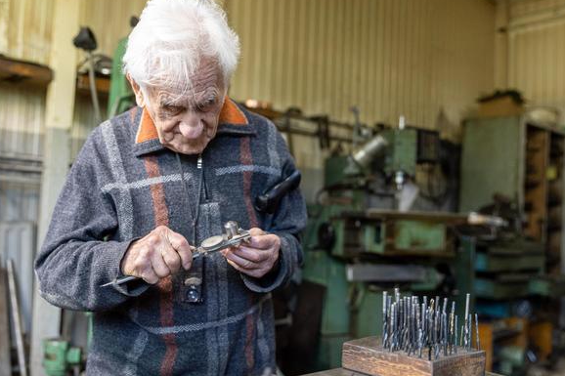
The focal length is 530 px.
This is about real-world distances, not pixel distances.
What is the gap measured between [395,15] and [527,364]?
309 centimetres

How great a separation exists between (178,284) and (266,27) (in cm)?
302

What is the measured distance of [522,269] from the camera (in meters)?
3.97

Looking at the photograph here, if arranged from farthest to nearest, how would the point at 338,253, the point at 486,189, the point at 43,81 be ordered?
1. the point at 486,189
2. the point at 338,253
3. the point at 43,81

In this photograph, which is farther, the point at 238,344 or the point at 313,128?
the point at 313,128

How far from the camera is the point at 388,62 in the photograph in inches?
185

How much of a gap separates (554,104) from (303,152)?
126 inches

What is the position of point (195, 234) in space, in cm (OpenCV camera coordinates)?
(-17, 9, 105)

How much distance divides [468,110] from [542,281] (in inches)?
91.7

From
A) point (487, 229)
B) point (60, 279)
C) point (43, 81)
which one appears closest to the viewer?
point (60, 279)

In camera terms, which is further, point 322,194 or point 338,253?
point 322,194

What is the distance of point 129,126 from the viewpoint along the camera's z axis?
1105 millimetres

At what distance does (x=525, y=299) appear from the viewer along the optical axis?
4.22 metres

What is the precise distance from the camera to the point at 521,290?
387 centimetres

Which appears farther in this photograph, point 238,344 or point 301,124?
point 301,124

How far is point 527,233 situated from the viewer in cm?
501

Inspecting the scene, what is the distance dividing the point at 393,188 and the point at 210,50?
11.0ft

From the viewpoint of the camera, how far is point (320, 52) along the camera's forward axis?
162 inches

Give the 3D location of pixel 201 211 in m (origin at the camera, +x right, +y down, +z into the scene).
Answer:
(-0.16, 0.05, 1.06)

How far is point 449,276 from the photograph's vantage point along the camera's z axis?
350 cm

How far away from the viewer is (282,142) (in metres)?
1.25

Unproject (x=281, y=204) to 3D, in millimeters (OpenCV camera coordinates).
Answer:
(-3, 37, 1194)

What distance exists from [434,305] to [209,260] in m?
0.45
